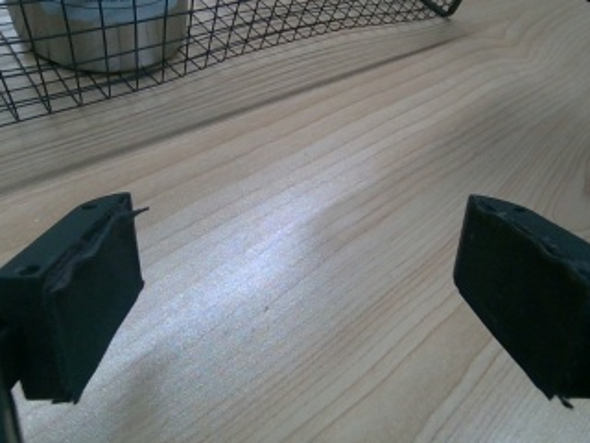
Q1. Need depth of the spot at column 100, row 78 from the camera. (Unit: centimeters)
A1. Approximately 19 centimeters.

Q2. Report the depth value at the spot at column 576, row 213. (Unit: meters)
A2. Approximately 0.23 meters.

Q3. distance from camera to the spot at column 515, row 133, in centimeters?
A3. Approximately 26 centimeters.

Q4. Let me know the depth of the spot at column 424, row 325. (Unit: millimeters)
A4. Approximately 164 millimeters.

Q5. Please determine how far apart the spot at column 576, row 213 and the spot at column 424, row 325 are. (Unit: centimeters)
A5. Approximately 13 centimeters.

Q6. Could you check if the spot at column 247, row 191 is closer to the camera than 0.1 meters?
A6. No.

